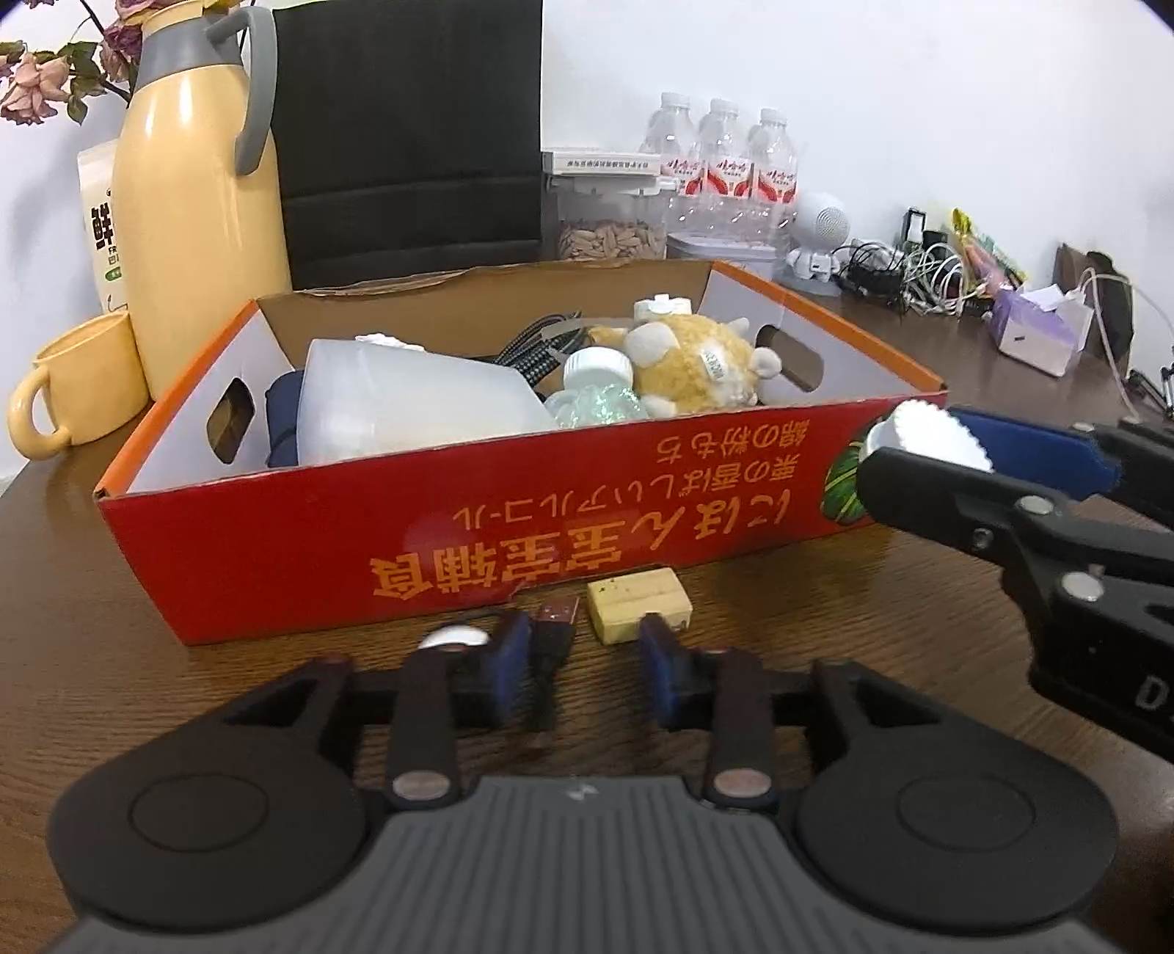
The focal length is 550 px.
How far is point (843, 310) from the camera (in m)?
0.559
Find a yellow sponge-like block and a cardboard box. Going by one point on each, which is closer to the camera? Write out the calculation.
Yellow sponge-like block: at (617, 601), depth ≈ 18.1 cm
Cardboard box: at (238, 548), depth ≈ 14.3 cm
Comparison: 14.3 < 18.1
Answer: cardboard box
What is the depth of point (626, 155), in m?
0.407
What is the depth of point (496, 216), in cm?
44.9
